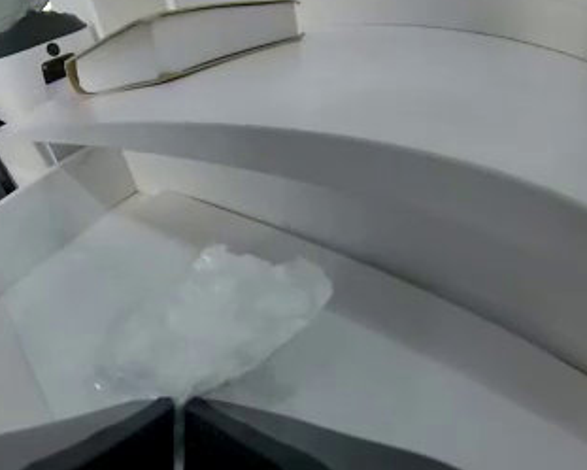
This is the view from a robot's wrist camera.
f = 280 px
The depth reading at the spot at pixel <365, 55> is 181 millimeters.
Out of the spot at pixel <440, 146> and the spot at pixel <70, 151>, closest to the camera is the spot at pixel <440, 146>.
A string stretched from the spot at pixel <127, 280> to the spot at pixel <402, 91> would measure 208 millimeters.
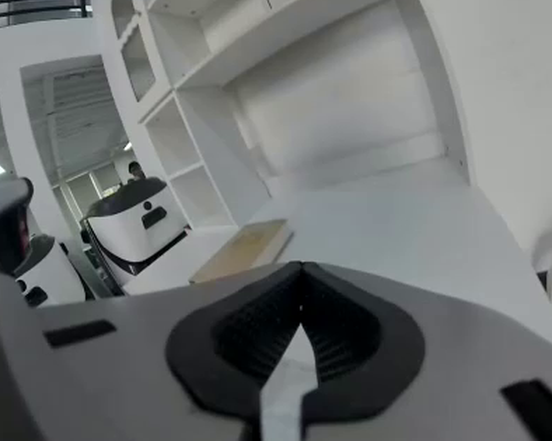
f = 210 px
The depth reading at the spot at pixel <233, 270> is 436 millimeters.
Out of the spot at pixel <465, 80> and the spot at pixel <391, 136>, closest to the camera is the spot at pixel <465, 80>.
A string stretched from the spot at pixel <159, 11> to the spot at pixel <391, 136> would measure 937 millimeters.
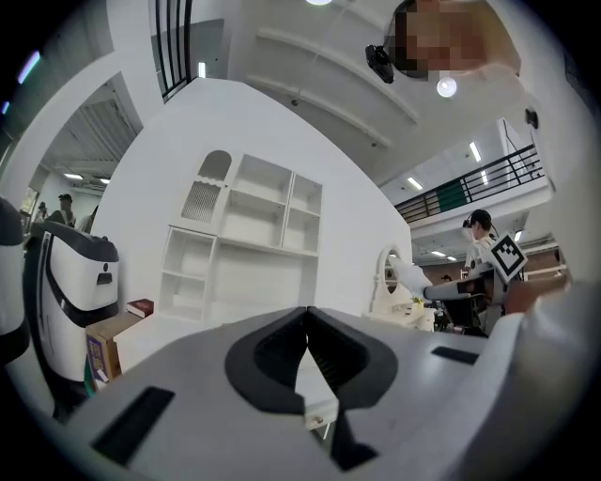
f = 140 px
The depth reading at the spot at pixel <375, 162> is 4852 millimeters.
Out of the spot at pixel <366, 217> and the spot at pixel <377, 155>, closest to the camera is the spot at pixel <366, 217>.
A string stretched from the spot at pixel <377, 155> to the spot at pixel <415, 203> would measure 2368 millimeters.
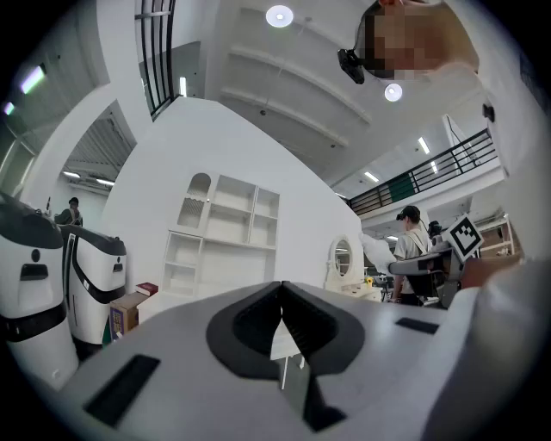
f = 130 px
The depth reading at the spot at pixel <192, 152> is 1406 millimeters.
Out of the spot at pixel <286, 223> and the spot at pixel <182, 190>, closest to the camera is the spot at pixel <182, 190>.
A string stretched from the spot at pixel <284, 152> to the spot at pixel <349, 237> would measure 1900 millimeters.
